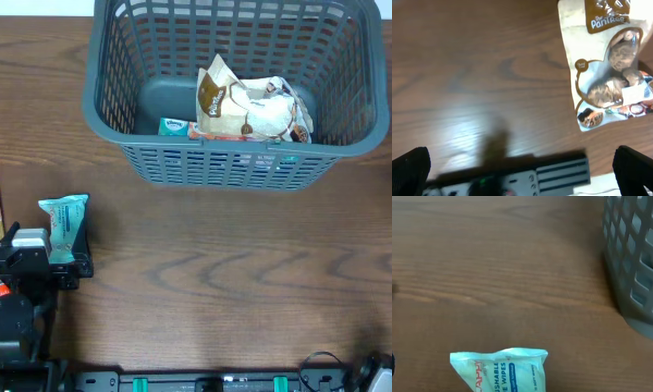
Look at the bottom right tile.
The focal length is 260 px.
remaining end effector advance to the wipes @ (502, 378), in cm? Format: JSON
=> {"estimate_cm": 7.0}
